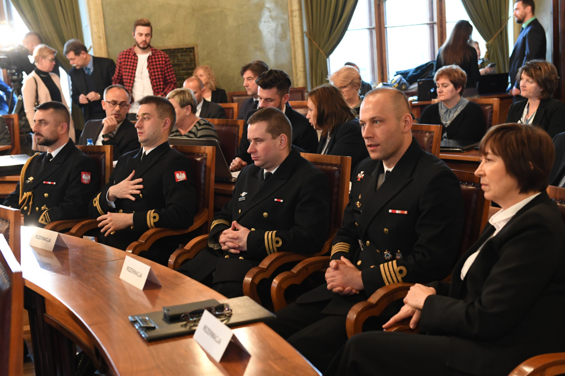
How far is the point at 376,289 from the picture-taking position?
188 cm

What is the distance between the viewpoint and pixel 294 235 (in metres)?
2.28

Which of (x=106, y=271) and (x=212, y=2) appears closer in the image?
(x=106, y=271)

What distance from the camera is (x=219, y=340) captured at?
1204 mm

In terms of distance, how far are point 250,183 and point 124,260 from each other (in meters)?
0.91

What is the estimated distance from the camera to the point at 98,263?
6.40 feet

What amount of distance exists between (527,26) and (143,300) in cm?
565

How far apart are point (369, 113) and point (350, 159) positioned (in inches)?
18.6

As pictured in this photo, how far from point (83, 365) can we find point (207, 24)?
6471 millimetres

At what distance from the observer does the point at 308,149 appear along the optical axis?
3.74 meters

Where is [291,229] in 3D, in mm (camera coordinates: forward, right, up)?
(2309, 40, -184)

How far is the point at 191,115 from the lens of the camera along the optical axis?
4117 millimetres

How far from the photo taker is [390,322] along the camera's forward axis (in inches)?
64.6

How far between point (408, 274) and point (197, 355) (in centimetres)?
90

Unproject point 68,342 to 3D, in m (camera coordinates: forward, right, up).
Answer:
(2.00, -0.82, -0.59)

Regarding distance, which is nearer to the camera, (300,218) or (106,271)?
(106,271)

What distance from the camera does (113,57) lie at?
305 inches

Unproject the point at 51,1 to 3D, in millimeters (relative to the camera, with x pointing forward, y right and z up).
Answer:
(7832, -3484, 2807)

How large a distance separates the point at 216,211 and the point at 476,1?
20.1 feet

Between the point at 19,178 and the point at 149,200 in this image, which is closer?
the point at 149,200

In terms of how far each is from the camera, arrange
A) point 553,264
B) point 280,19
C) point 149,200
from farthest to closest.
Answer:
point 280,19, point 149,200, point 553,264

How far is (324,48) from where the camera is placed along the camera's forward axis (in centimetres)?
805

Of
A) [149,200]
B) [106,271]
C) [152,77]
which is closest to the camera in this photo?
[106,271]
